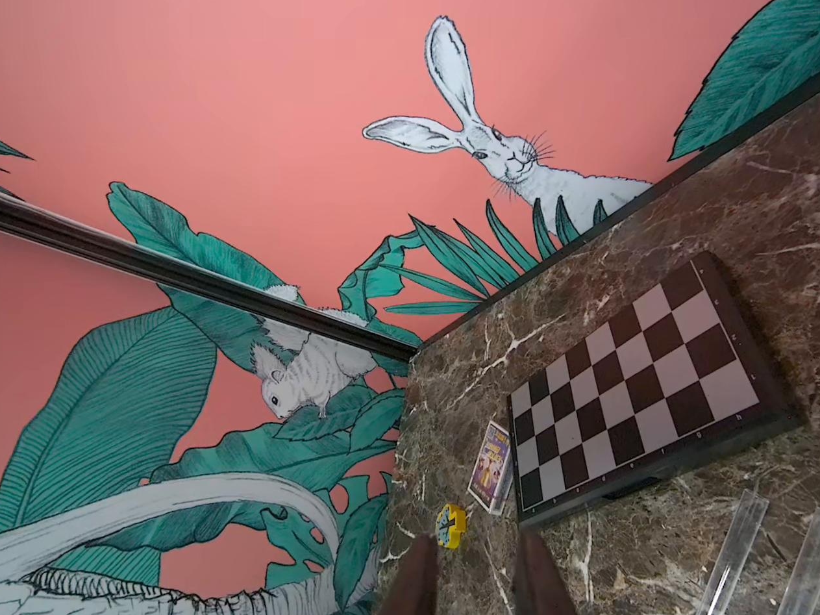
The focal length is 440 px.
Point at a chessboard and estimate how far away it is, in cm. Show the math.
Position in the image: (659, 395)
Endpoints: (596, 329), (661, 477)
Size in the image = √((661 - 596)² + (477 - 329)²) = 162 px
Actual size ≈ 14.1 cm
Depth = focal length × actual size / size in the image = 440 × 14.1 / 162 = 38.3 cm
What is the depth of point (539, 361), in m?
0.558
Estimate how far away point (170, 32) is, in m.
0.434
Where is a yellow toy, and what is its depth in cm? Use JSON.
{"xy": [452, 519], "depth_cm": 58.0}
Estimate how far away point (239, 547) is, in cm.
68.1
